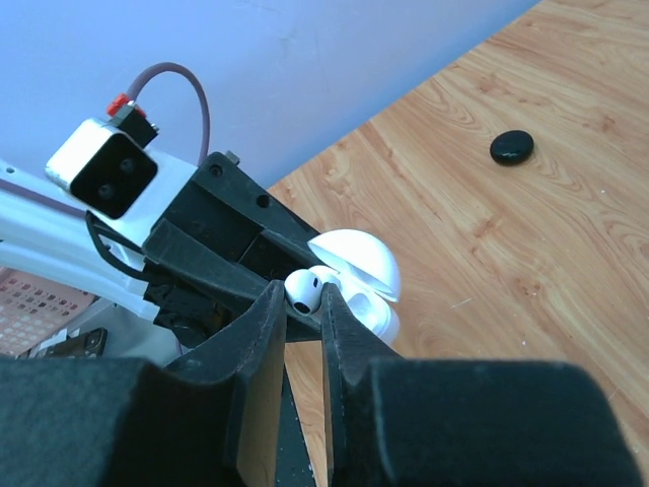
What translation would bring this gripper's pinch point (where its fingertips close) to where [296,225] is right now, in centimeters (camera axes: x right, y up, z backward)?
(-0.7, 2.7, -5.9)

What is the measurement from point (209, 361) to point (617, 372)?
35.9 cm

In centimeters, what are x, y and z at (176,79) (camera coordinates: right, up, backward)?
(-21.5, 24.0, -58.3)

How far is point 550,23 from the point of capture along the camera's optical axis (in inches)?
23.42

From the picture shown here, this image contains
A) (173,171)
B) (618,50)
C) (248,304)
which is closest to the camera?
(248,304)

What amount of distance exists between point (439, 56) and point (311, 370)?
1.840 feet

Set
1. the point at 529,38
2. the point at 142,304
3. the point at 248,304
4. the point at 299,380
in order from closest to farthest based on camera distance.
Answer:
the point at 248,304 → the point at 142,304 → the point at 299,380 → the point at 529,38

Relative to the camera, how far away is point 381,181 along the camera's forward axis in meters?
0.578

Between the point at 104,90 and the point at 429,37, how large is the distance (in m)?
0.513

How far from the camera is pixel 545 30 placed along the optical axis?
591 millimetres

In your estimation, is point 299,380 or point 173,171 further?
point 299,380

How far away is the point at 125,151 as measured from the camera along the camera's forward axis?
0.684 ft

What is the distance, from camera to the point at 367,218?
548 mm

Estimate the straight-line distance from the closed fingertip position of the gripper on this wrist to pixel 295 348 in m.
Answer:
0.351

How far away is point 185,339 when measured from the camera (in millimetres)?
424

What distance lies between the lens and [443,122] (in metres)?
0.585

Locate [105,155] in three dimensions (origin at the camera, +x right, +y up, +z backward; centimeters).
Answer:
(-11.0, 4.3, -19.9)

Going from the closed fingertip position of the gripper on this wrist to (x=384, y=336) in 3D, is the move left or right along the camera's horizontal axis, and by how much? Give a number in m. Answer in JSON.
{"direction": "right", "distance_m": 0.032}

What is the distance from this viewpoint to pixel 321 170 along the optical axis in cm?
66.5

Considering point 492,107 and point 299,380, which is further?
point 492,107

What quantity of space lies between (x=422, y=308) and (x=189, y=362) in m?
0.382

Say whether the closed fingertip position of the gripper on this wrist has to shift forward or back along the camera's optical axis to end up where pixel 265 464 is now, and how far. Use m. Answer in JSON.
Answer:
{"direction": "back", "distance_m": 0.065}

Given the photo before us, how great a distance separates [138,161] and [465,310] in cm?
33.2

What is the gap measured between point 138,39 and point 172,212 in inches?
17.22

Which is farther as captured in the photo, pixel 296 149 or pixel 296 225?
pixel 296 149

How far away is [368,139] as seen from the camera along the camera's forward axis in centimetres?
65.1

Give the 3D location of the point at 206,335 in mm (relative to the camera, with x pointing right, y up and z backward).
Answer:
(-122, -100, -417)
